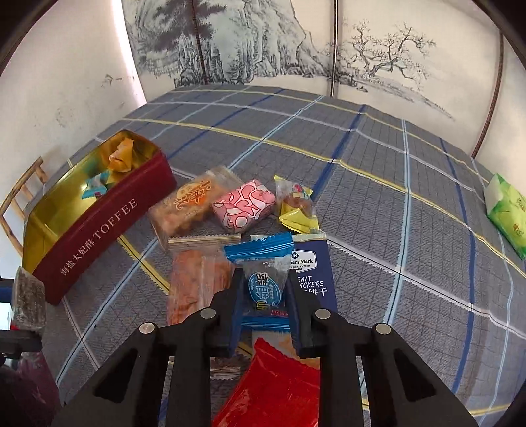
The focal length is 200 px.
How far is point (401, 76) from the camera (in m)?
0.338
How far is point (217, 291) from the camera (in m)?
0.123
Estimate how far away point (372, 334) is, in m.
0.065
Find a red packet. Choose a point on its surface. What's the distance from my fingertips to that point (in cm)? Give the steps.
Where the fingertips would meet: at (265, 278), depth: about 12.9 cm
Red packet: at (251, 202), depth: about 16.4 cm
Ahead = object depth - fingertip depth = 16.4 - 12.9 = 3.5 cm
Right of the fingertips: about -1.2 cm
Down from the fingertips: about -5.3 cm
Total distance = sqrt(ahead^2 + right^2 + down^2) = sqrt(3.5^2 + (-1.2)^2 + (-5.3)^2) = 6.5 cm
